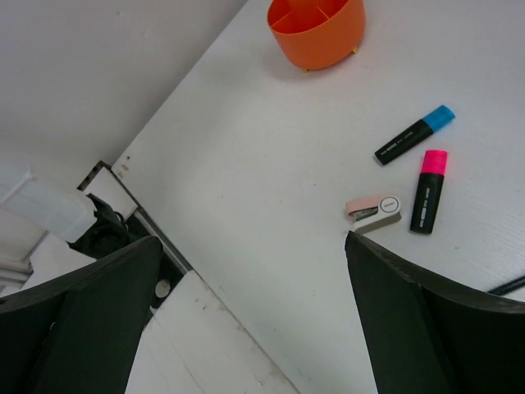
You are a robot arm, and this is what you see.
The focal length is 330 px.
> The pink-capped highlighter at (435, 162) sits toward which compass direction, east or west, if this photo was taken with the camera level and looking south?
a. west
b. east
a
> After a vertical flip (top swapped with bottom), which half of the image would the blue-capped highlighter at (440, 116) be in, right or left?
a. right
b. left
a
